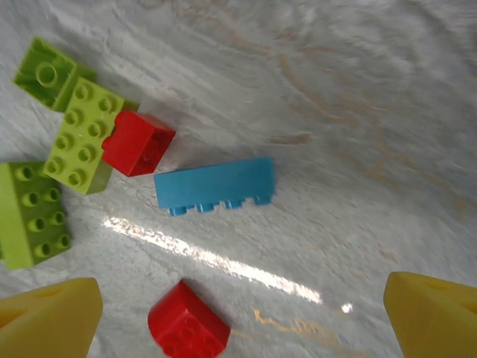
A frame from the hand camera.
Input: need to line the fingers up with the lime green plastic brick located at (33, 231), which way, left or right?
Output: Left
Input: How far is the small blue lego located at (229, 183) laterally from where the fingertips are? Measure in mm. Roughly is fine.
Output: Left: 6 millimeters
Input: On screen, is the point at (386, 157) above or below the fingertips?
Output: Above
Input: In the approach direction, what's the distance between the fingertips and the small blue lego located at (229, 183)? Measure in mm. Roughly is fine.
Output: 66 millimeters
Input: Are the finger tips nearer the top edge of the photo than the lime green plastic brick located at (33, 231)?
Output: No
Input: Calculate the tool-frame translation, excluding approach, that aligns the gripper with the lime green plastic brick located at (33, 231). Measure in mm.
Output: Left: 126 millimeters, down: 32 millimeters
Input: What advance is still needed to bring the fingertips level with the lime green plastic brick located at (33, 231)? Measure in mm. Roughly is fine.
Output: 77 millimeters
